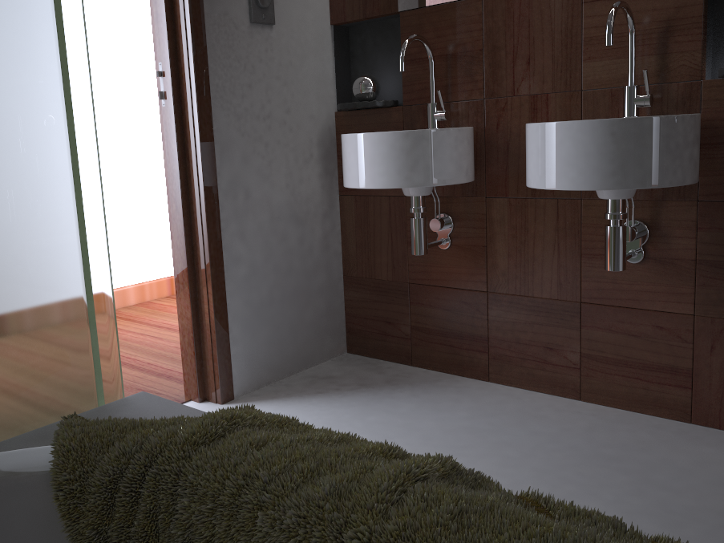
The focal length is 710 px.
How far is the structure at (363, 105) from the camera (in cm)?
259.9
